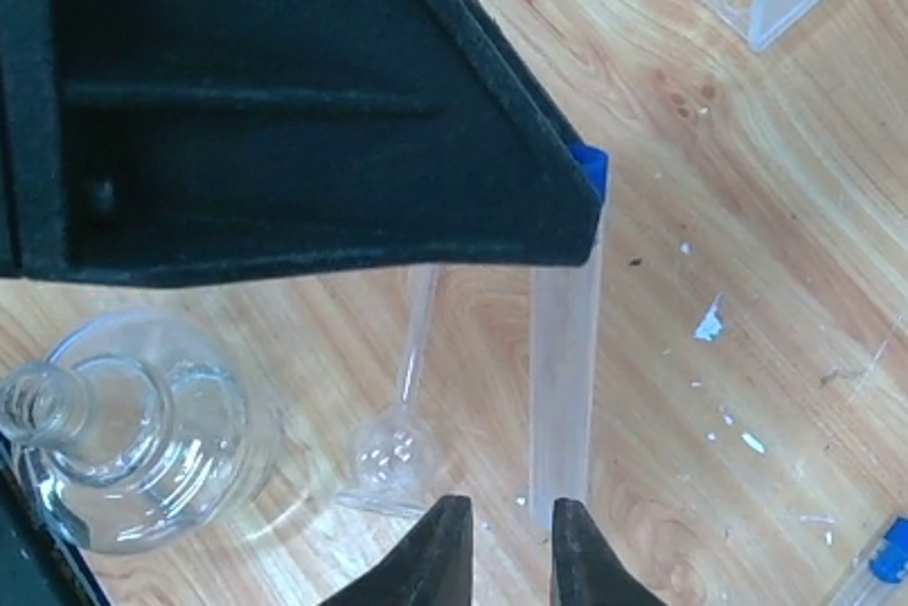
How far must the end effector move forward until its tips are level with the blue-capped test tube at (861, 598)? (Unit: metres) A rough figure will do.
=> about 0.05 m
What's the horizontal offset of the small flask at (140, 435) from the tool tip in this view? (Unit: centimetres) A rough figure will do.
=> 11 cm to the left
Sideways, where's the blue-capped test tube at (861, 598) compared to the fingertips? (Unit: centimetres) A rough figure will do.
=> 10 cm to the right
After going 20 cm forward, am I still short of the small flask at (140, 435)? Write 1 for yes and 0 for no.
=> 0
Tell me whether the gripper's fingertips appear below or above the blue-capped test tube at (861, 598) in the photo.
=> above
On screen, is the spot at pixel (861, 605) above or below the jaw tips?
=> below
